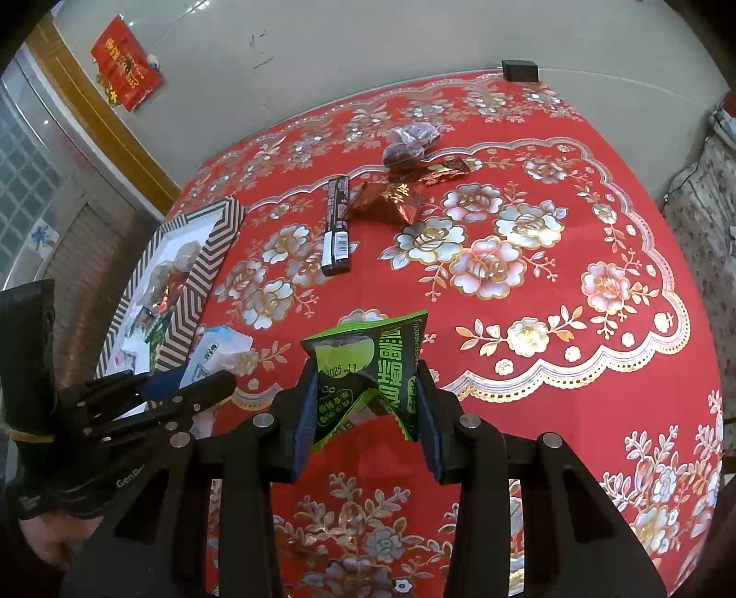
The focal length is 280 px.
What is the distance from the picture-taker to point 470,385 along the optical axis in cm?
17.0

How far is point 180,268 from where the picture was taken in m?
0.31

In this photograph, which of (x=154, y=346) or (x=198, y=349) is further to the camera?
(x=154, y=346)

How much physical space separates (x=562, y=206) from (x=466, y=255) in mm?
113

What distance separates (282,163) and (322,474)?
1.423ft

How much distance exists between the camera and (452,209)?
24.6 centimetres

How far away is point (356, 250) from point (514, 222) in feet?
0.48

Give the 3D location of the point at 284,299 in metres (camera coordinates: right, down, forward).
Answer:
(-0.076, -0.001, 0.260)

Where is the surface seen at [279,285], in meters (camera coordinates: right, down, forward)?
(-0.084, -0.015, 0.271)

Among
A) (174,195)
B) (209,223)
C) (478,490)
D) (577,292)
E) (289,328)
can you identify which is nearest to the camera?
(478,490)

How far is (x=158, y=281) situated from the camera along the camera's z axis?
0.30 metres

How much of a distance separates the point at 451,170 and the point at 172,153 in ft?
2.58

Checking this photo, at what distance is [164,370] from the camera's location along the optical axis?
0.772 feet

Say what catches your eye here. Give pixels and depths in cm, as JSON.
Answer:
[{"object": "green snack packet", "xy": [368, 368], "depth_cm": 10.4}]

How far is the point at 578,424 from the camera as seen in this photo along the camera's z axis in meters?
0.13

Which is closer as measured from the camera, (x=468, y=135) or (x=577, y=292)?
(x=577, y=292)

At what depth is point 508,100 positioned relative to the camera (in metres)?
0.32

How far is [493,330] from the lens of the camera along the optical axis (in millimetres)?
182
